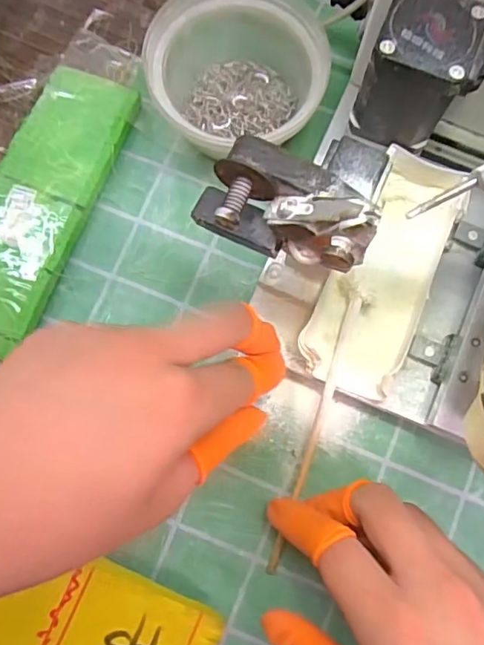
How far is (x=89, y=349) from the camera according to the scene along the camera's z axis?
0.18m

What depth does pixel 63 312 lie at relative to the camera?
0.31m

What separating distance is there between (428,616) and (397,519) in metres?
0.04

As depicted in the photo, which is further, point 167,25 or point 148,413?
point 167,25

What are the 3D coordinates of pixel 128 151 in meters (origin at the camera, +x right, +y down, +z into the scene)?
(-0.070, -0.105, 0.325)

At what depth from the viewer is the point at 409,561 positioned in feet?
0.69

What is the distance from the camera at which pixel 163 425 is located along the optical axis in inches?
7.02

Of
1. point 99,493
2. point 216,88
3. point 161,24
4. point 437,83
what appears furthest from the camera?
point 216,88

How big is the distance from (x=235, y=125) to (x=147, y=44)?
63 mm

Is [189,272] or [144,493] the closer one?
[144,493]

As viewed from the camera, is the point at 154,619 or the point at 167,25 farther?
the point at 167,25

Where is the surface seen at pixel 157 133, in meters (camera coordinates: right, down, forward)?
(-0.053, -0.118, 0.329)

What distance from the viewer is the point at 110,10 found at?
0.35 m

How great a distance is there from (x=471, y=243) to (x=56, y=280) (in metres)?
0.24

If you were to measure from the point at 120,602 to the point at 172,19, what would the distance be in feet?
1.01

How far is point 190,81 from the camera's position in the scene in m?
0.33

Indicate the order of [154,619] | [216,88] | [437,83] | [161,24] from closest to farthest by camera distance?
[437,83]
[154,619]
[161,24]
[216,88]

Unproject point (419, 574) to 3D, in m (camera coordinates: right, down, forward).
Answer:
(0.071, 0.100, 0.202)

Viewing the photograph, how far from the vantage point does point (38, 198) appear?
0.31 m

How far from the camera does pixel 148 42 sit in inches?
11.19

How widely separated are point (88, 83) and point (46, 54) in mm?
45

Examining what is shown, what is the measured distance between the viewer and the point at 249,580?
0.28 m

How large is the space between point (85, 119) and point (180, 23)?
0.259 ft
